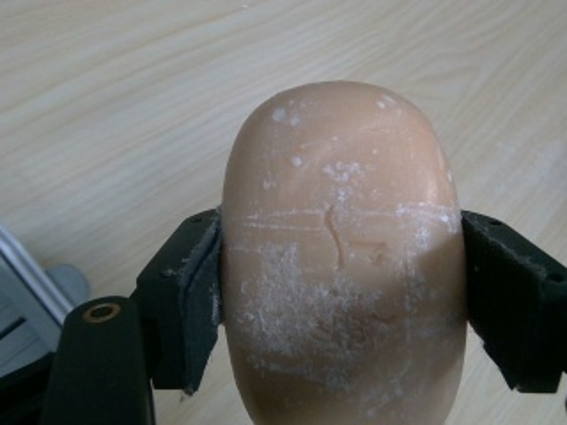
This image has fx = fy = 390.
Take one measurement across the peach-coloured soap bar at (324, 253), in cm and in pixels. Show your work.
Actual size ≈ 4.9 cm
Endpoints: (222, 253), (463, 253)
Size in pixels = 463 - 222 = 241 px
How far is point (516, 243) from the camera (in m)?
0.078
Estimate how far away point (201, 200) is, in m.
0.216
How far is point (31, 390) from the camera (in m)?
0.061
